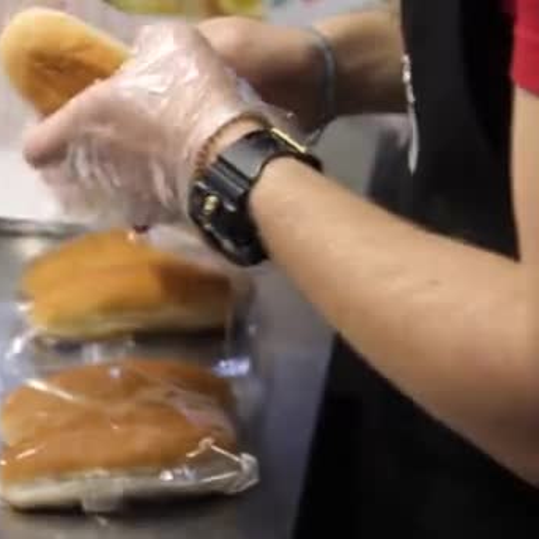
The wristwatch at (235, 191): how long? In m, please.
Looks like 0.07 m.
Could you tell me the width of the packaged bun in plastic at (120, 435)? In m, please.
I'd say 0.09 m.
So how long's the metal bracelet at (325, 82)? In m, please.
Around 0.07 m long.
